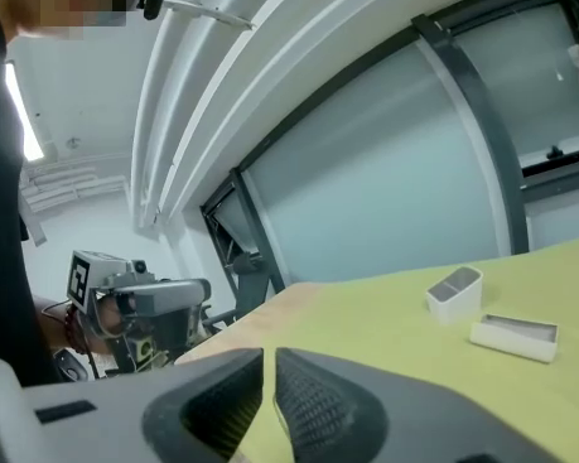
Between the spot at [346, 249] and the spot at [239, 225], the one that comes first in depth is the spot at [346, 249].
Between the spot at [437, 186] and the spot at [317, 273], the object deeper in the scene is the spot at [317, 273].
The spot at [442, 241] and the spot at [346, 249] are 0.6 m apart.
The spot at [442, 241] appears at a camera distance of 0.9 m.
